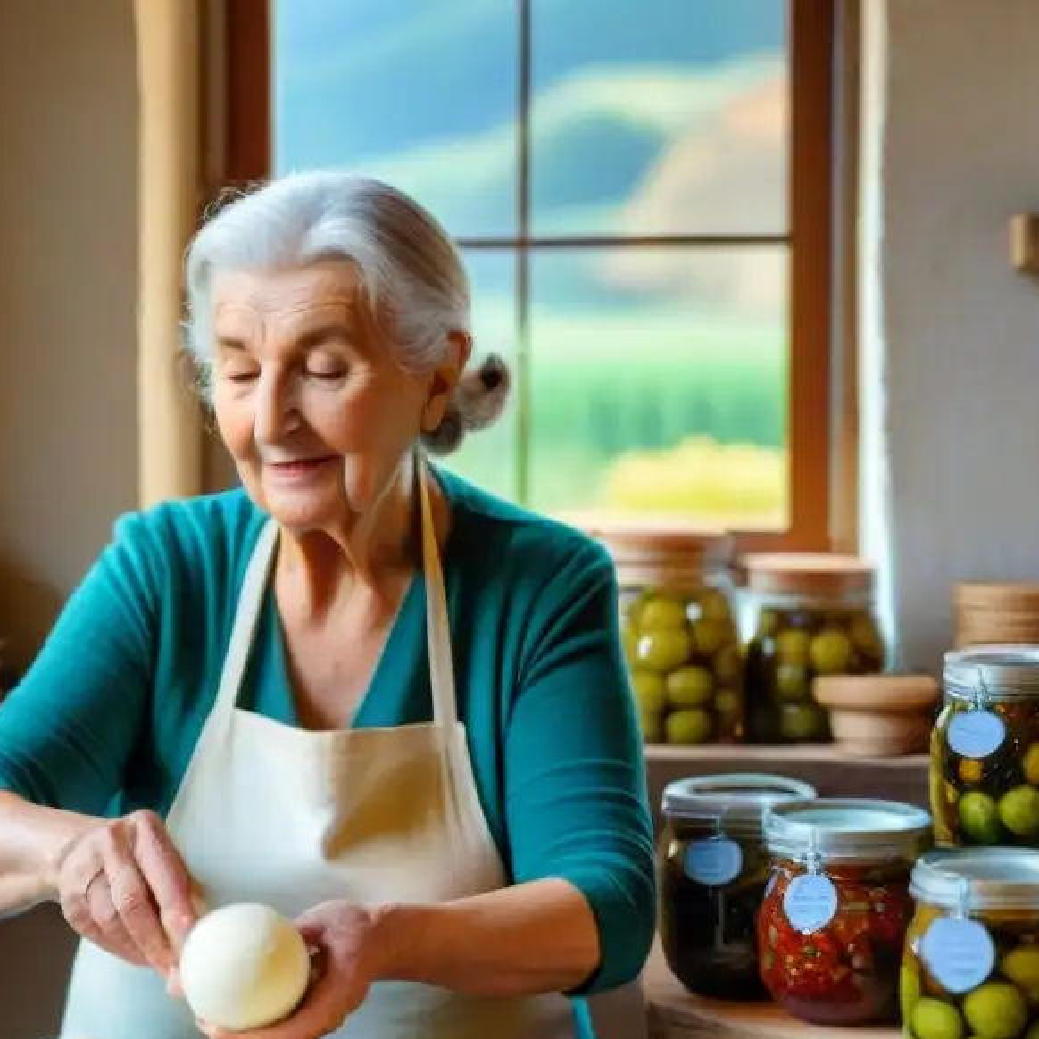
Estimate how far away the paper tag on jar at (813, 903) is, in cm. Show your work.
Edge pixels: (810, 872), (810, 934)
Real size ≈ 5.1 cm
Apparent size = 934 - 872 = 62 px
Focal length ≈ 2360 px
Depth = focal length * real size / apparent size = 2360 * 5.1 / 62 = 194.1 cm
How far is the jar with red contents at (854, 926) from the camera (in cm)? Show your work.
Edge pixels: (844, 799), (844, 1026)
Real size ≈ 18.7 cm
Apparent size = 1026 - 799 = 227 px
Depth = focal length * real size / apparent size = 2360 * 18.7 / 227 = 194.4 cm
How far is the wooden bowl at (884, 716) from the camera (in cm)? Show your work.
Edge pixels: (813, 694), (940, 694)
Real size ≈ 16.7 cm
Apparent size = 940 - 813 = 127 px
Depth = focal length * real size / apparent size = 2360 * 16.7 / 127 = 310.3 cm
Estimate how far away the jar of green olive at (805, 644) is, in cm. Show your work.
Edge pixels: (812, 552), (812, 743)
Real size ≈ 26.1 cm
Apparent size = 743 - 552 = 191 px
Depth = focal length * real size / apparent size = 2360 * 26.1 / 191 = 322.5 cm
